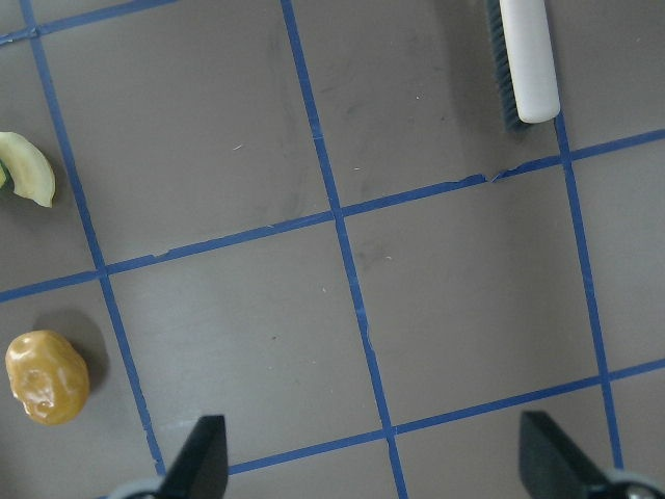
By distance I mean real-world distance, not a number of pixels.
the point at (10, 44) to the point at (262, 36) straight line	0.241 m
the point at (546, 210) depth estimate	0.490 m
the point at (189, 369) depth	0.501 m
